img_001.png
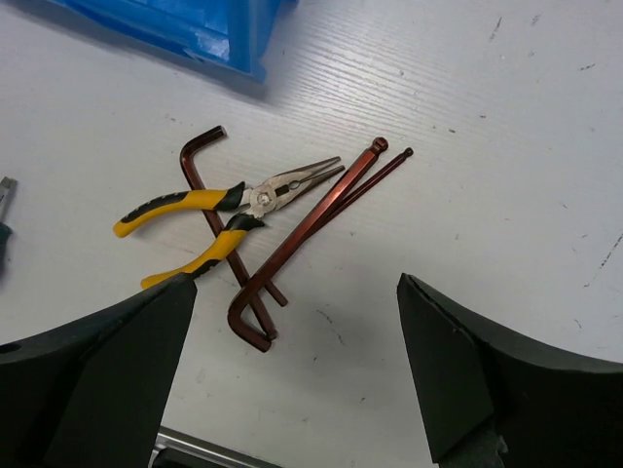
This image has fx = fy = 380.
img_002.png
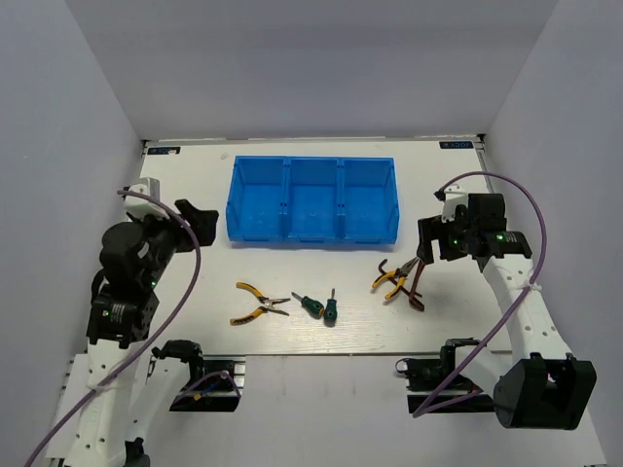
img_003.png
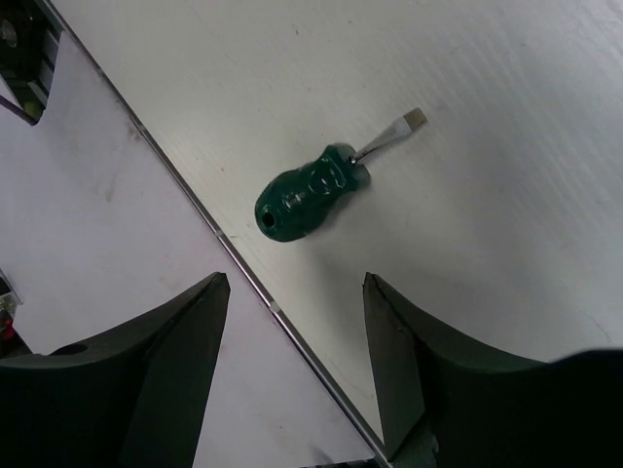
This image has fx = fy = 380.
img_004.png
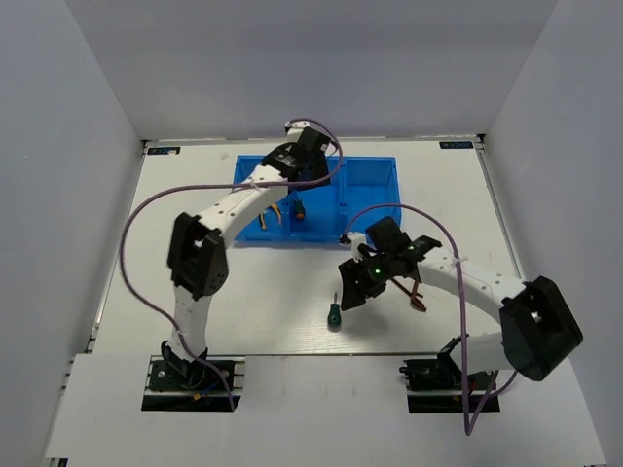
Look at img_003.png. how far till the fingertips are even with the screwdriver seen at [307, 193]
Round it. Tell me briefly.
About 5 centimetres, forward only.

